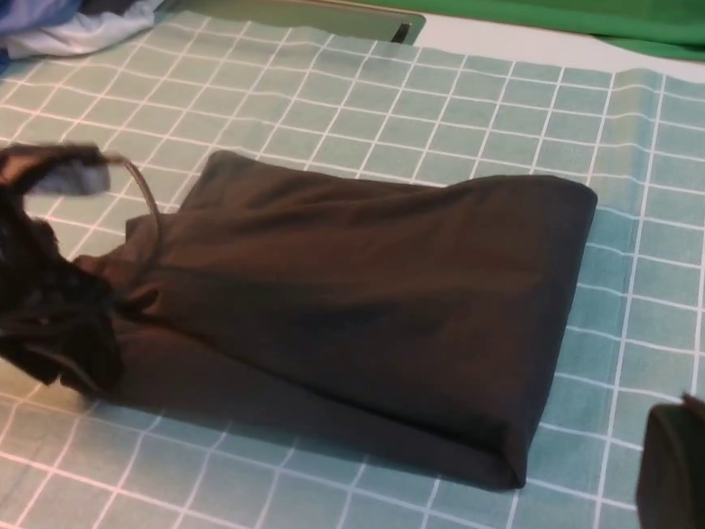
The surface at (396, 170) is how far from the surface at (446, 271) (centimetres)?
Best guess: 15.9 centimeters.
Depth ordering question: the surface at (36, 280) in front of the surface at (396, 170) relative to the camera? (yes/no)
yes
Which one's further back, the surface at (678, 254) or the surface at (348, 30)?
I'd go with the surface at (348, 30).
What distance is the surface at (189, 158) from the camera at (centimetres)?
That's 68.5 centimeters.
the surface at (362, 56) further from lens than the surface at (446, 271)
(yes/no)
yes
